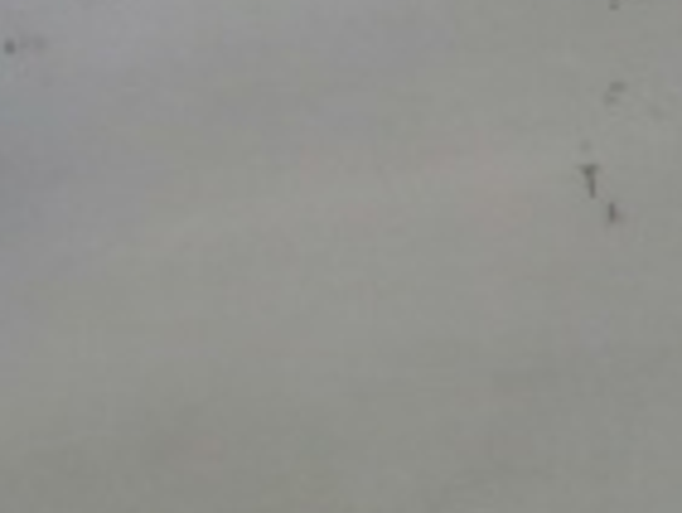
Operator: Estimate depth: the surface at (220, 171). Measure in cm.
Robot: around 25.9 centimetres
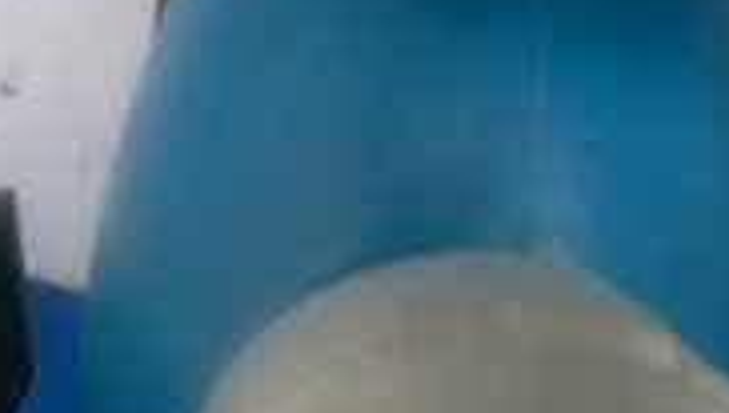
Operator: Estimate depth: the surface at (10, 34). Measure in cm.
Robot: around 32.7 centimetres
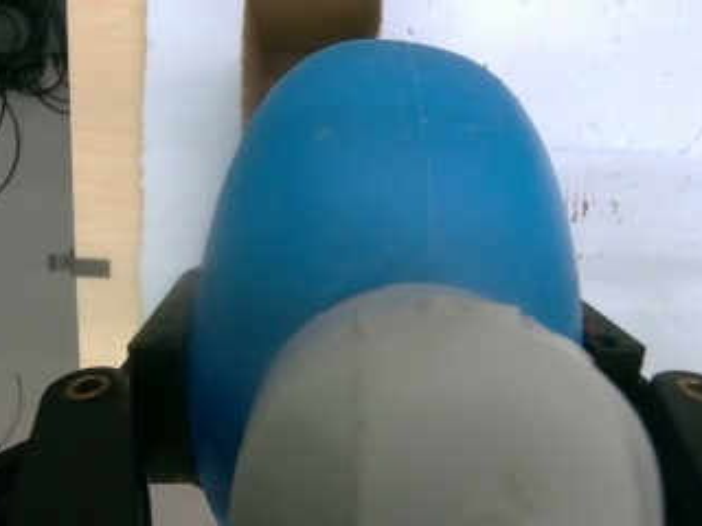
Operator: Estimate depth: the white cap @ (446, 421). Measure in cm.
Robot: around 5.7 centimetres
